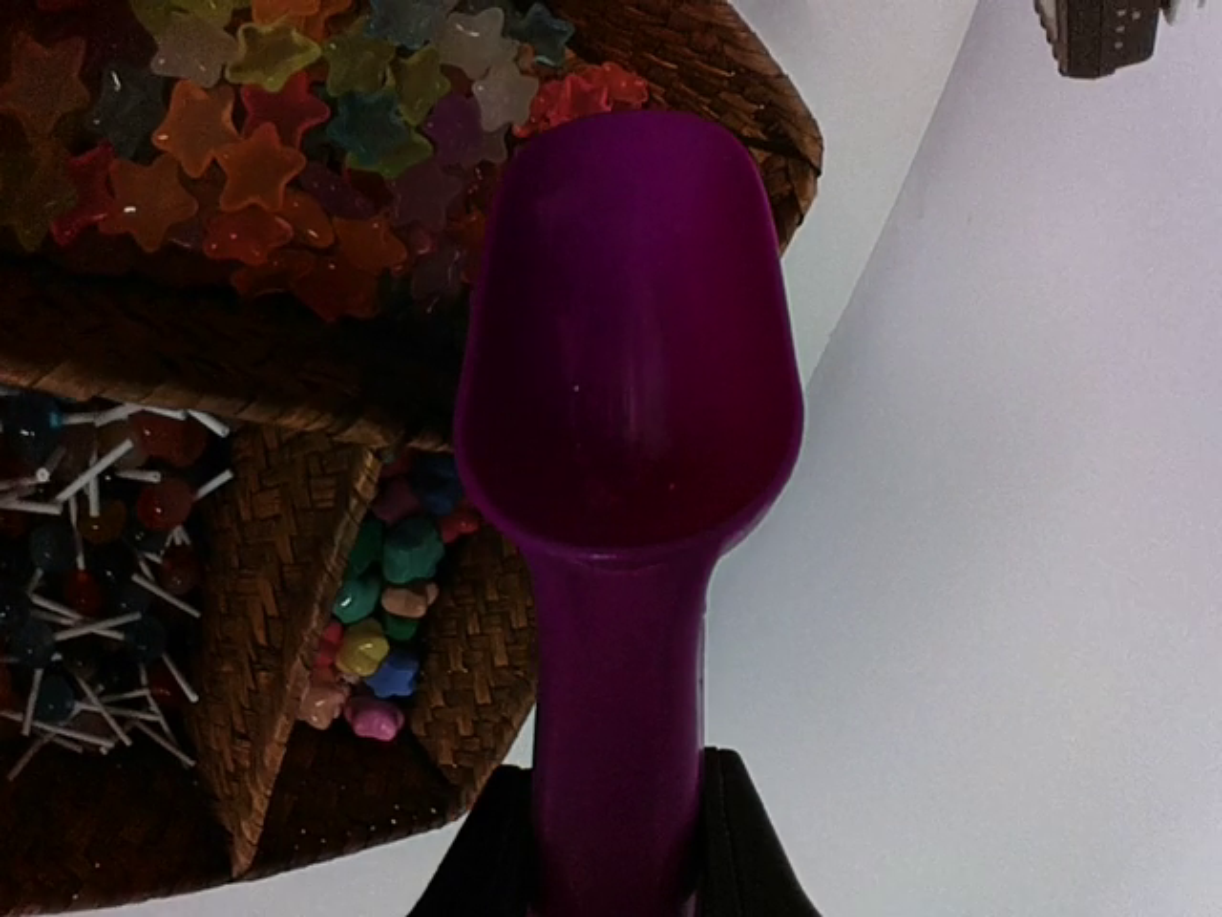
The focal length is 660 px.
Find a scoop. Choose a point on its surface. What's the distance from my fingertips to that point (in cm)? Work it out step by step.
Where the fingertips would meet: at (593, 794), depth ≈ 9.3 cm
Scoop: at (631, 421), depth ≈ 12.3 cm
Forward = object depth − fingertip depth = 12.3 − 9.3 = 3.0 cm
Right of the fingertips ≈ 0.7 cm
Down from the fingertips ≈ -5.9 cm
Distance = √(forward² + right² + down²) = √(3.0² + 0.7² + (-5.9)²) = 6.7 cm
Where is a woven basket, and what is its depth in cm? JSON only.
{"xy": [121, 830], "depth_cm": 14.0}
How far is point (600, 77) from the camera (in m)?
0.168
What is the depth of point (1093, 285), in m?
0.307
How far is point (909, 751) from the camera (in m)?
0.368
